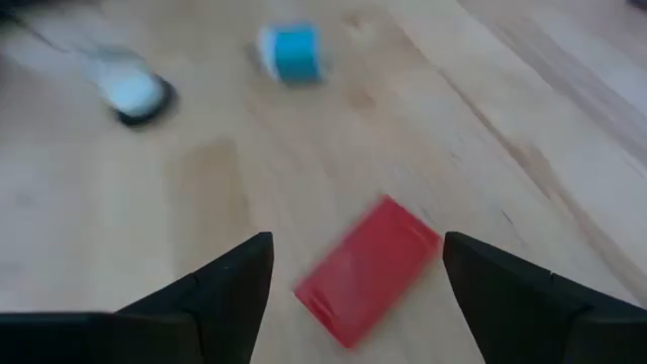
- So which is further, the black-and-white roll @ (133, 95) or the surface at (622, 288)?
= black-and-white roll @ (133, 95)
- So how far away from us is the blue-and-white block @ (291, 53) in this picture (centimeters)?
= 20.3
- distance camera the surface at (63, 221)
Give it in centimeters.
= 20.4
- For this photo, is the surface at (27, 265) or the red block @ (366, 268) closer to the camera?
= red block @ (366, 268)
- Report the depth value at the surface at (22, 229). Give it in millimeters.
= 207
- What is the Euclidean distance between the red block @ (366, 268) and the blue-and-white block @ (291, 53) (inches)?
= 5.5
